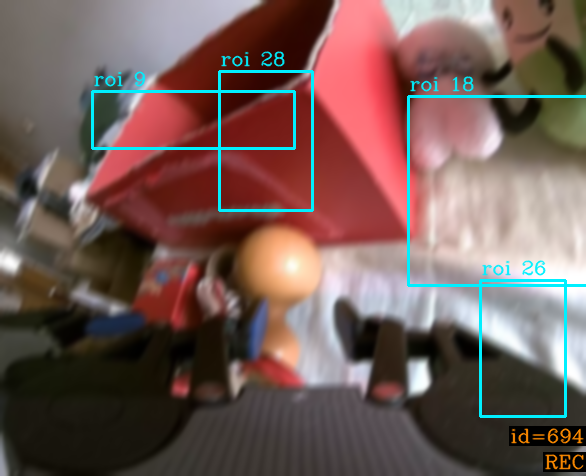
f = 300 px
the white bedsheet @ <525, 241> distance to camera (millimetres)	142
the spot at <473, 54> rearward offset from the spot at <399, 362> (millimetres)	88
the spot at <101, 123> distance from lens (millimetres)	645
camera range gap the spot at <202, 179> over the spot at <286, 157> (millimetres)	35
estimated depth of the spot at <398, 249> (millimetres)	190
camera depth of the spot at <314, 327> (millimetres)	205
